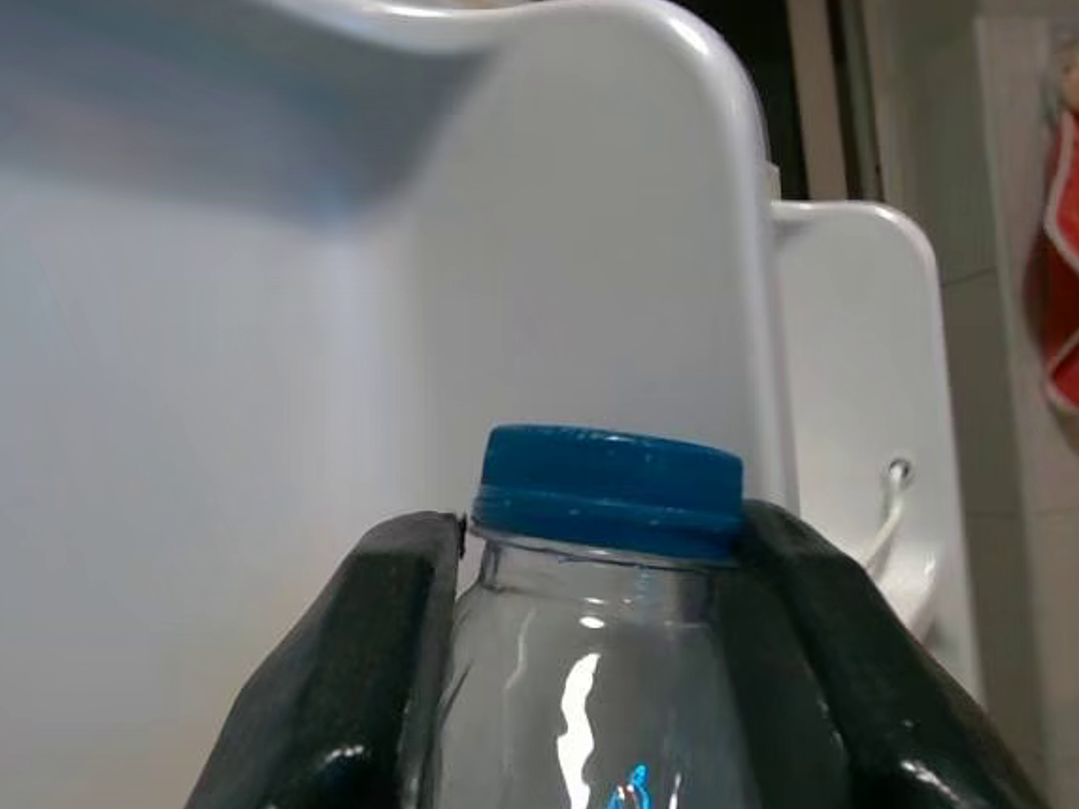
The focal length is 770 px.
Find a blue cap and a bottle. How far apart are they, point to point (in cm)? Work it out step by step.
Blue cap: pixel (581, 485), depth ≈ 8.2 cm
Bottle: pixel (591, 777), depth ≈ 7.8 cm
Gap in the image plane ≈ 3.0 cm
Depth gap = 8.2 - 7.8 = 0.4 cm
Total distance = √(gap in the image plane² + depth gap²) = √(3.0² + 0.4²) = 3.0 cm
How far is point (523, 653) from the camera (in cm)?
8.2
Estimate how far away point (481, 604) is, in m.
0.087
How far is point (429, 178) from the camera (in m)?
0.133
